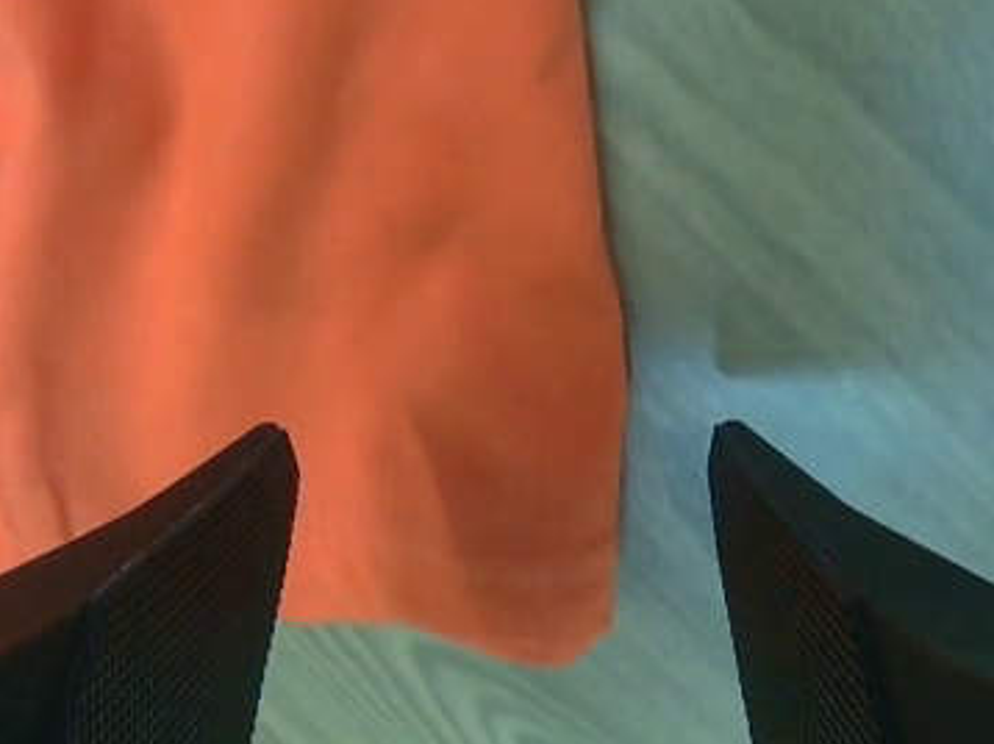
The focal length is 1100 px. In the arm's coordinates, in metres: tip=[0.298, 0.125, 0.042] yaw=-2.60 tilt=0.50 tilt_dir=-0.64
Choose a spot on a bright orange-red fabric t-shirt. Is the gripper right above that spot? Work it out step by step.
Bright orange-red fabric t-shirt: at (115, 51)
Spot straight below the gripper: (533, 372)
Offset right in the picture ~ -0.062 m
Offset up in the picture ~ 0.048 m
Picture right, in the arm's axes = (cos(yaw), sin(yaw)) = (cos(-2.60), sin(-2.60)) = (-0.857, -0.516)
Picture up, in the arm's axes = (-sin(yaw), cos(yaw)) = (0.516, -0.857)
Move = offset right * picture right + offset up * picture up = -0.062 * (-0.857, -0.516) + 0.048 * (0.516, -0.857) = (0.078, -0.009) m
Goal = tip + move = (0.298, 0.125) + (0.078, -0.009) = (0.376, 0.116) m
Length of the move = sqrt(0.078**2 + (-0.009)**2) = 0.079 m
Lined up (within 0.02 m)? 0.079 >= 0.02, so no
